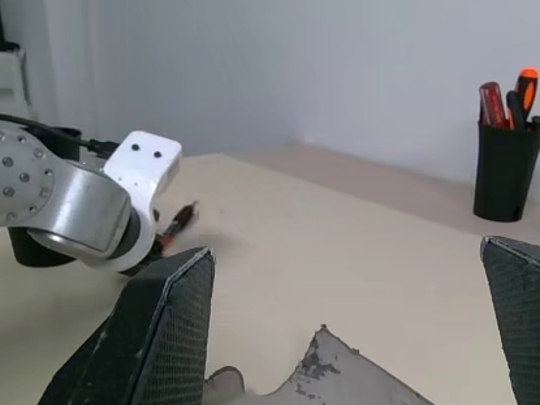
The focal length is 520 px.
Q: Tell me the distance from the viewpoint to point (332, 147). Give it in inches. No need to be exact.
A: 37
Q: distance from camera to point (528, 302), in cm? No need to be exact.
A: 8
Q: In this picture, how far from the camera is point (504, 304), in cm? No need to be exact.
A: 9
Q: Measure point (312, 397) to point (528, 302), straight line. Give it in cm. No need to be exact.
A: 23
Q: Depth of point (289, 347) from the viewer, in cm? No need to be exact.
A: 35
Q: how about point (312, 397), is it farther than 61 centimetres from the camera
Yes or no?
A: no
